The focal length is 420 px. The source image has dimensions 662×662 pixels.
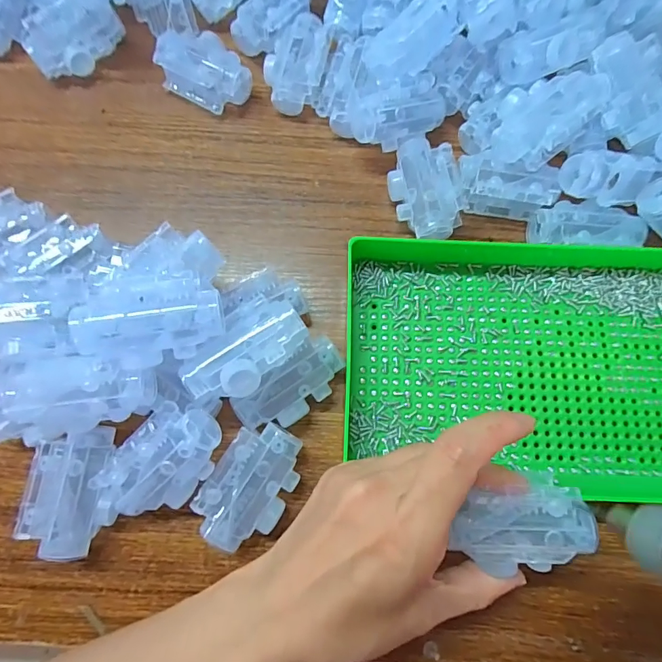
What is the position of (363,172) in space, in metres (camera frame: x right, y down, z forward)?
(0.024, -0.118, 0.310)

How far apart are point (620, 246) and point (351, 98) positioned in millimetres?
204

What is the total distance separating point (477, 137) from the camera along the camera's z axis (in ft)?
0.971

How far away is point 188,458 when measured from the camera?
0.213m

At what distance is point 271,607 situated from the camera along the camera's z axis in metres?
0.177

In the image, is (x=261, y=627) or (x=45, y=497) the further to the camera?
(x=45, y=497)

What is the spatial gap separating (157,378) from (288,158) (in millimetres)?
184

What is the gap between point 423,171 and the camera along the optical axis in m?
0.280

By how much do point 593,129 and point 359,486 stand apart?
0.287 meters

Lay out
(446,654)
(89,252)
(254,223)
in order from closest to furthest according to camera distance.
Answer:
(446,654), (89,252), (254,223)

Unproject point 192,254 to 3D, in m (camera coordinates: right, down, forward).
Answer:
(-0.076, -0.042, 0.229)

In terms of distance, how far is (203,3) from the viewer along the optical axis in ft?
1.042

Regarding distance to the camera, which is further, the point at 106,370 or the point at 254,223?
the point at 254,223

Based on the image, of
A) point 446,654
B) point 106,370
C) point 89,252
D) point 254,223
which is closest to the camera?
point 106,370

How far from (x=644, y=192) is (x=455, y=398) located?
184 millimetres

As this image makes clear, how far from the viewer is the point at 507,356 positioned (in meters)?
0.264

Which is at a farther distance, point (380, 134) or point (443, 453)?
point (380, 134)

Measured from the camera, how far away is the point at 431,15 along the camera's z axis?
0.270 metres

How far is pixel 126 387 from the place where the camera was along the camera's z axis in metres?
0.218

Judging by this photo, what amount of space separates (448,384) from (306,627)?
0.492 ft

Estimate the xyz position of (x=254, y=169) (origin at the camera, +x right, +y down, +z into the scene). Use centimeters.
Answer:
(-5.7, -11.9, 30.7)

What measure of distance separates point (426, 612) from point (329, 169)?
278 mm

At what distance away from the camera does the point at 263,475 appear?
231mm
